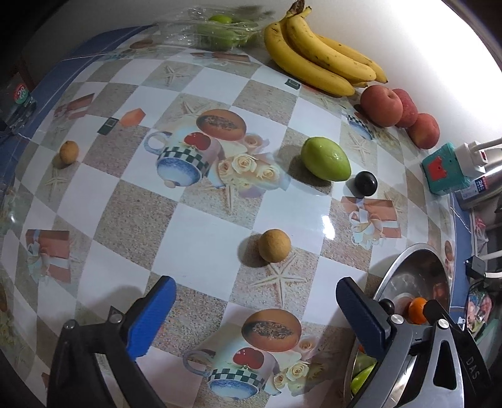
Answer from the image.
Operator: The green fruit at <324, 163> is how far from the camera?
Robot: It's about 161 millimetres away.
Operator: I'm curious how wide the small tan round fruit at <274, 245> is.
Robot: Maybe 26 millimetres.
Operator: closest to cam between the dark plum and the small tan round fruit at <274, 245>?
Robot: The closer one is the small tan round fruit.
